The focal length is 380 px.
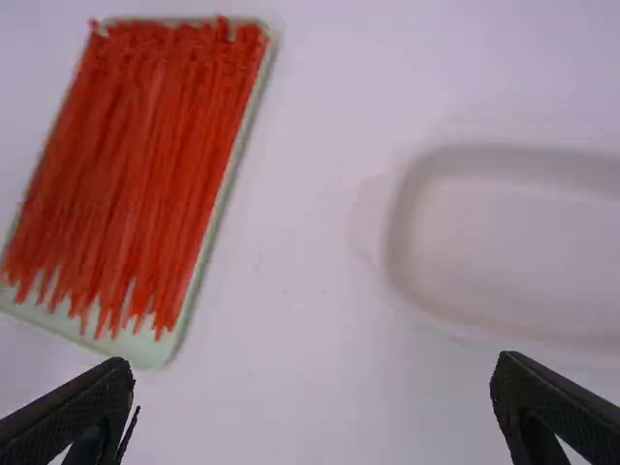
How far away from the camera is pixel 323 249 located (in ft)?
1.076

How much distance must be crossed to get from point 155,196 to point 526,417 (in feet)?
1.225

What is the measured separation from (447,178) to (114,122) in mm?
360

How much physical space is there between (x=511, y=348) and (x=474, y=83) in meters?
0.218

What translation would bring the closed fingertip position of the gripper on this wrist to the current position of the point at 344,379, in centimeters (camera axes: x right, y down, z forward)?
(2.5, 7.7, 20.4)

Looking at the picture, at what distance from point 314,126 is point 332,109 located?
0.075 ft

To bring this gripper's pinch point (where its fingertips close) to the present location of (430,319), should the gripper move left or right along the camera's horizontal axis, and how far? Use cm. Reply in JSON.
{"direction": "right", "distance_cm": 7.9}

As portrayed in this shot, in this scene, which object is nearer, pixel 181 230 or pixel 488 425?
pixel 488 425

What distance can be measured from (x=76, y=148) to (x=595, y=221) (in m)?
0.512

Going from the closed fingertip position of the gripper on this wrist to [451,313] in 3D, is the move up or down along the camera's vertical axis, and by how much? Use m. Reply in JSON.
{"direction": "down", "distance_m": 0.022}

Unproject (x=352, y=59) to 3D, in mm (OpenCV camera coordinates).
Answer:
(39, -170, 363)

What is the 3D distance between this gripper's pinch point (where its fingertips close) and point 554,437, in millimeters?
54

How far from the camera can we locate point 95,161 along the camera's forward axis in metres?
0.421

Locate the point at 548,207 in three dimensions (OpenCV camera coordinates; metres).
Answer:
(0.178, -0.022, 0.282)

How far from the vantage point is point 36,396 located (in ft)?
1.252

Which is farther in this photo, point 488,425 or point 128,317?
point 128,317

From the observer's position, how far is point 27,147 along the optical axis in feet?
1.540

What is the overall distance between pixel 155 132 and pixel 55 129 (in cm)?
15.6

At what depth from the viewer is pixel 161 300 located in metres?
0.356

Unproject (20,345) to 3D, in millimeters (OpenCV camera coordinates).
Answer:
(-311, 116, 402)

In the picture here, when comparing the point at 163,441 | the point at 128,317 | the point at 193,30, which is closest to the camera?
the point at 163,441

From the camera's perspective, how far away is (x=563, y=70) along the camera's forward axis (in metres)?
0.303

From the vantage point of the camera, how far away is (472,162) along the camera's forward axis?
292 mm

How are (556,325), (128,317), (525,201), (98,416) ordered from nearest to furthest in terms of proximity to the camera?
(98,416) → (556,325) → (525,201) → (128,317)

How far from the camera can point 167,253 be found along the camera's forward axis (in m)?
0.365

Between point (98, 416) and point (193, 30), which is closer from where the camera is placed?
point (98, 416)

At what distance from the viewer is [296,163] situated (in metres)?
0.354
